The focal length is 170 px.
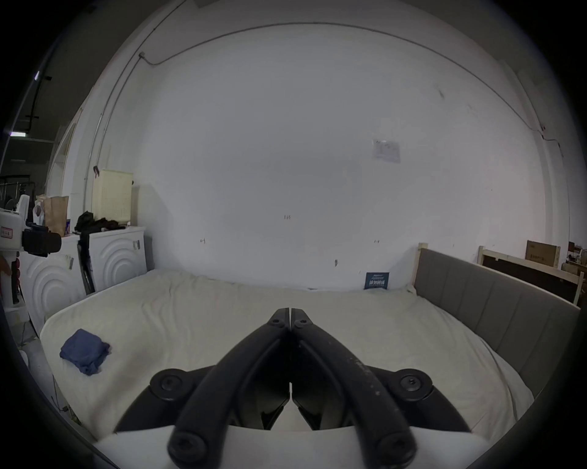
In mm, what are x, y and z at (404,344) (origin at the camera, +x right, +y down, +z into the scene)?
(423, 419, 484)

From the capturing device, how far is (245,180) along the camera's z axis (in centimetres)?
113.3

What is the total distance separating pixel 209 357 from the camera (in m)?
0.429

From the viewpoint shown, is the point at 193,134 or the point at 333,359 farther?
the point at 193,134

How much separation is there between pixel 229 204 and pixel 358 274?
102.0 centimetres

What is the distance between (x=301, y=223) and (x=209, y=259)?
29.19 inches

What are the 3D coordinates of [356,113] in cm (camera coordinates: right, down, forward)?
(45.8, -88.3, 100.5)

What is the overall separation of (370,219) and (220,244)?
41.83 inches

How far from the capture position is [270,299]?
0.924m

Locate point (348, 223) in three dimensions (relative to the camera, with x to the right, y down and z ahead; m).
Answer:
(0.360, -0.076, 1.094)

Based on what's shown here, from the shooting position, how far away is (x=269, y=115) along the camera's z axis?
42.02 inches

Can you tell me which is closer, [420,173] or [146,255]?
[420,173]

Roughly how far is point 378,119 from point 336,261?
3.572 ft

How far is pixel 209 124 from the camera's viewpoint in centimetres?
111.4

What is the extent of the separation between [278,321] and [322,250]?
1.053m

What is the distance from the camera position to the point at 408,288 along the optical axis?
0.991 meters

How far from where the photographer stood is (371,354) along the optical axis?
18.63 inches

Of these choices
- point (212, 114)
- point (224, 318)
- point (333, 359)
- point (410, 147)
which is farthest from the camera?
point (212, 114)

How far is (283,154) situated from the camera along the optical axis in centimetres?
109.1

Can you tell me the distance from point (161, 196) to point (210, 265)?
783 millimetres

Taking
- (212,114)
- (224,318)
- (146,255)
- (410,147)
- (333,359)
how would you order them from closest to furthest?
(333,359)
(224,318)
(410,147)
(212,114)
(146,255)

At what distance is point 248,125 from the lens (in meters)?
1.089

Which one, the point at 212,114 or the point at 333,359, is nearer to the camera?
the point at 333,359
